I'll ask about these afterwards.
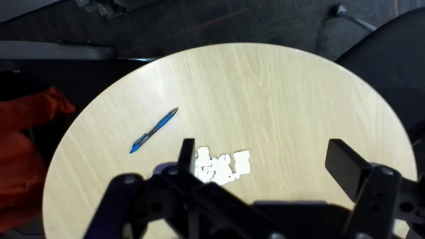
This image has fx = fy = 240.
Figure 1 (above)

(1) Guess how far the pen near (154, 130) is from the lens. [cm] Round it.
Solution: 53 cm
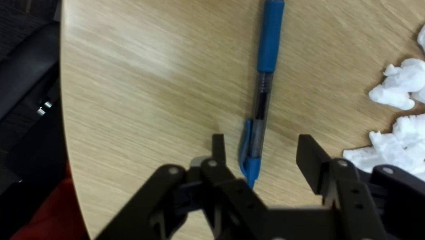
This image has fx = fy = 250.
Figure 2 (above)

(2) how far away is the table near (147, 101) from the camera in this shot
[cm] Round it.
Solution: 18 cm
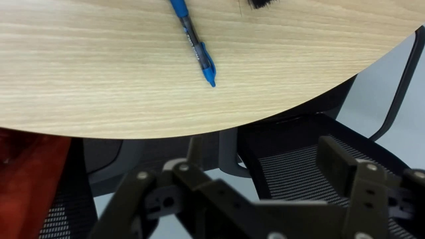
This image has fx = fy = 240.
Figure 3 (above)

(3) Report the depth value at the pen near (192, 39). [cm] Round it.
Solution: 25 cm
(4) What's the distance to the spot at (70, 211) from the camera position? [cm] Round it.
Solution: 37 cm
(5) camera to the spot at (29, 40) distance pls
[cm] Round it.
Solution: 21 cm
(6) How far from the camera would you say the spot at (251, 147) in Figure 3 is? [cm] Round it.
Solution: 65 cm
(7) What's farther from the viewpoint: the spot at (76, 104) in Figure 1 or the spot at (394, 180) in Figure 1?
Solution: the spot at (76, 104) in Figure 1
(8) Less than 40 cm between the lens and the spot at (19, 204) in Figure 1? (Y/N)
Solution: N
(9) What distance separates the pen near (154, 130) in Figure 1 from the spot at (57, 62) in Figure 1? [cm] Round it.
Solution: 39 cm
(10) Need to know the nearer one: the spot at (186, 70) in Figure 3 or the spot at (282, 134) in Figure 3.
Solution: the spot at (186, 70) in Figure 3
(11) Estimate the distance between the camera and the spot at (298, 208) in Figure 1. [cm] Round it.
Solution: 9 cm
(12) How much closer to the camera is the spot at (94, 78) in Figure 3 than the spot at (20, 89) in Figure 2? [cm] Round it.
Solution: 4 cm
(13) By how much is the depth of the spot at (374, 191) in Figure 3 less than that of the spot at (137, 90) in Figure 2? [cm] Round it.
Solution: 8 cm
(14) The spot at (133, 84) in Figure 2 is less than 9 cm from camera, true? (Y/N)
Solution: N
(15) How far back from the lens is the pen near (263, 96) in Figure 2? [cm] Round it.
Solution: 17 cm
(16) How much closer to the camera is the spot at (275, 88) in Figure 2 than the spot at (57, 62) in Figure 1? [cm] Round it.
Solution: 50 cm
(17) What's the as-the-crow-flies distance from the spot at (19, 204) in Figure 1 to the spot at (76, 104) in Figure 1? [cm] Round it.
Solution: 29 cm
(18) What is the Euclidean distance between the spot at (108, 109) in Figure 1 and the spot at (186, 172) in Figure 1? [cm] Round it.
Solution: 45 cm
